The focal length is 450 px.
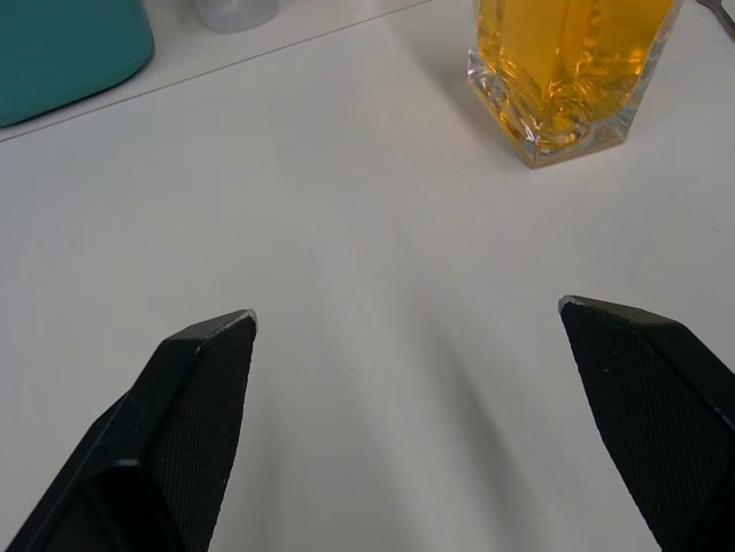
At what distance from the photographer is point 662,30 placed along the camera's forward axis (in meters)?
0.18

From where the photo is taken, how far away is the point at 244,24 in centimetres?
34.6

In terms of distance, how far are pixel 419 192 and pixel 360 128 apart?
6.7 cm

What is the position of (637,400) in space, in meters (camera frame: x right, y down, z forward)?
(0.045, 0.021, 0.073)

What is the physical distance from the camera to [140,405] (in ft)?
0.20

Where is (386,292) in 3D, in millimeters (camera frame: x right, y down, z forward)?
(9, 8, 194)

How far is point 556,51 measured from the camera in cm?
18.1

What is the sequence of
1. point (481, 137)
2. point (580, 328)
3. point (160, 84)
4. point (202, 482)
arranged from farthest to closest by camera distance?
point (160, 84)
point (481, 137)
point (580, 328)
point (202, 482)

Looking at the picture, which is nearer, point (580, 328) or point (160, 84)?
point (580, 328)

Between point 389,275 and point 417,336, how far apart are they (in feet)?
0.11

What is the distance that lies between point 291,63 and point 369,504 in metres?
0.29

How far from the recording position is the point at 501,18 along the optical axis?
0.21 meters

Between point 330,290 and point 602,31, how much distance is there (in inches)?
5.99

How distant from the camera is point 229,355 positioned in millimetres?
83

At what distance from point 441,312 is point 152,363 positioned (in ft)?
0.43

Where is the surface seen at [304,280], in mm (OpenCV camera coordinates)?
(-27, 3, 205)

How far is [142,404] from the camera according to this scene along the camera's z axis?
2.41 inches

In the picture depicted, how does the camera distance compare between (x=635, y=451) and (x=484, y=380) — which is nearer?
(x=635, y=451)

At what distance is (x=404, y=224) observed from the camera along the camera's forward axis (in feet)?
0.71

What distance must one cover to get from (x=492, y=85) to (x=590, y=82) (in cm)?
5.6

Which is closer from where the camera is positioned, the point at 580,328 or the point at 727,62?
the point at 580,328

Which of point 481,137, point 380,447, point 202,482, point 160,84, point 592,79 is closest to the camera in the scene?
point 202,482

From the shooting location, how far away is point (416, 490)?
0.15 m
